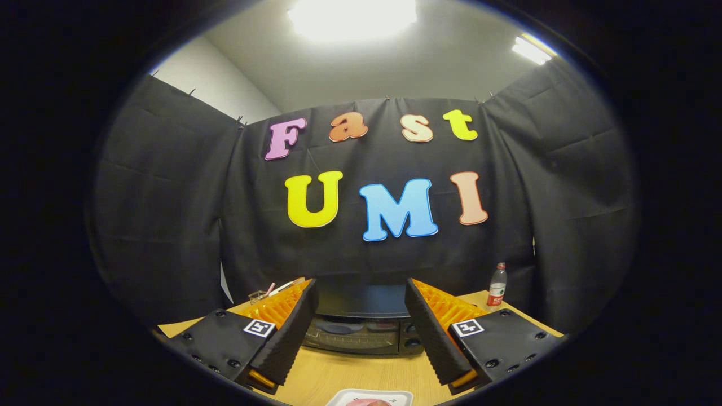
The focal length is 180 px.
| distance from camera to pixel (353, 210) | 83 cm. |
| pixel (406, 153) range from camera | 88 cm. |
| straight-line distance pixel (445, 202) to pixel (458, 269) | 37 cm. |
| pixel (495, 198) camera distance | 75 cm. |
